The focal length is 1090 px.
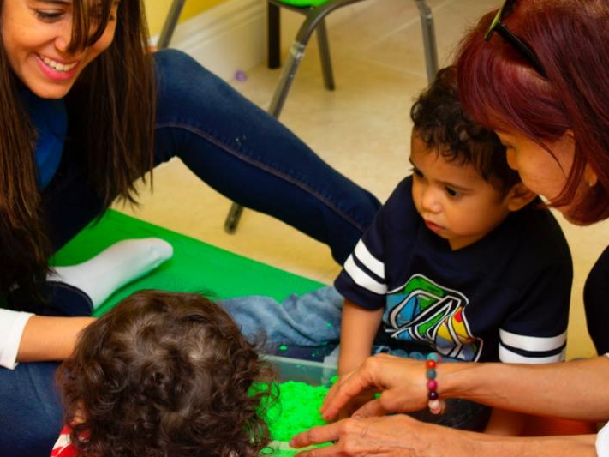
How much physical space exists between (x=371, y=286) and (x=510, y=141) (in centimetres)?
42

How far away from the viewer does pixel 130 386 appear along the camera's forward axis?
1.08 m

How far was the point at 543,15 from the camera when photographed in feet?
4.12

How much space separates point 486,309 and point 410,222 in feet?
0.55

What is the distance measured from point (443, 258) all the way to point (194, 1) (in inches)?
54.3

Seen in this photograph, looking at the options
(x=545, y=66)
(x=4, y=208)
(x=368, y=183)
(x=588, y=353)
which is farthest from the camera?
(x=368, y=183)

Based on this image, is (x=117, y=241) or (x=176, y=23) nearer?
(x=117, y=241)

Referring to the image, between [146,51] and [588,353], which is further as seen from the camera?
[588,353]

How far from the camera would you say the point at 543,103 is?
49.2 inches

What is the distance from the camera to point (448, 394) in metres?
1.52

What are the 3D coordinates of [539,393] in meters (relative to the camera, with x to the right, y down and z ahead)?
(0.32, 0.22, 1.49)

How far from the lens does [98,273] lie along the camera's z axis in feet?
6.41

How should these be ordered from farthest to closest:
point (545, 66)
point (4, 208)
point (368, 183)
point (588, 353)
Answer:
1. point (368, 183)
2. point (588, 353)
3. point (4, 208)
4. point (545, 66)

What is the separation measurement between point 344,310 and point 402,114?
119cm

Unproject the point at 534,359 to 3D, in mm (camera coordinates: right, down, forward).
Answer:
(332, 189, 1586)

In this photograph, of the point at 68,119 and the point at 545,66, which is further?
the point at 68,119

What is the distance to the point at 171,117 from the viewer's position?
1848 mm

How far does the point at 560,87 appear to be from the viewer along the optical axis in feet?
4.03

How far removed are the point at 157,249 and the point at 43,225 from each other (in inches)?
17.5

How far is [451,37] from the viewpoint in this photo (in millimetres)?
3166

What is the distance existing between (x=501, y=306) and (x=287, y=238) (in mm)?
816

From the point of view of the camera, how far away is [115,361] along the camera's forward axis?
1.09 metres

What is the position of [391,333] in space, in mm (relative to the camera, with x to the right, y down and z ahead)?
(140, 168, 1757)
